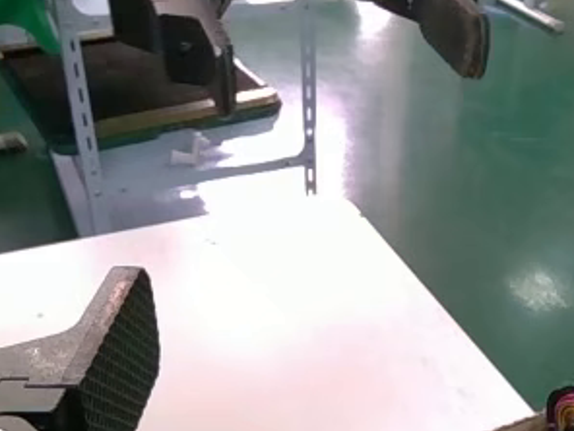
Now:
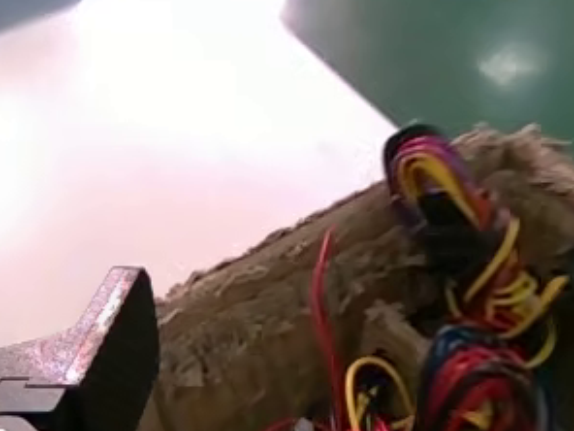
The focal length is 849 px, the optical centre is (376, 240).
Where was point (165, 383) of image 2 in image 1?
out of view
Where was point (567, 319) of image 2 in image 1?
out of view
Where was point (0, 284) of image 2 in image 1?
[169, 426]
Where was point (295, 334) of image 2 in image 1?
out of view
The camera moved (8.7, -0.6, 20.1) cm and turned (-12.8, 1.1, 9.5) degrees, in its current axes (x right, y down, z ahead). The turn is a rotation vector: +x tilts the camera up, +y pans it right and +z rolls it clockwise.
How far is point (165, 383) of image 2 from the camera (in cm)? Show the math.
Match in image 1: out of view, so can't triangulate
Depth by eye: about 25.3 cm
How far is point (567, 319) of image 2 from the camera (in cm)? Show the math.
Match in image 1: out of view, so can't triangulate
Depth by eye: about 28.7 cm
